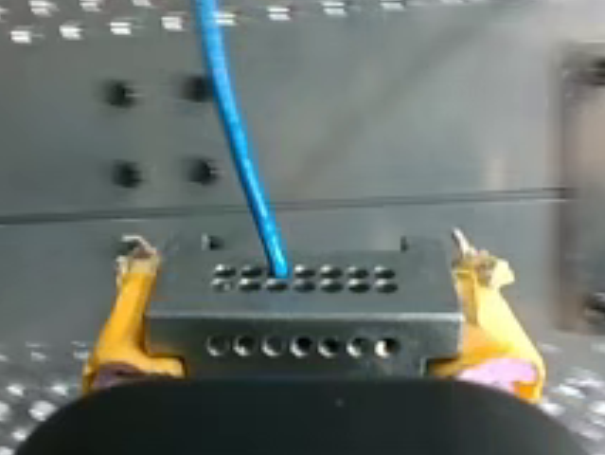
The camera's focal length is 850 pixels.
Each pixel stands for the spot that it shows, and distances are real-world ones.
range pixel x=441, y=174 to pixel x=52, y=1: 15.9 cm
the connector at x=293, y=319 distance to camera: 11.3 cm
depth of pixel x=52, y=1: 32.1 cm
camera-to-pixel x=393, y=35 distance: 29.8 cm
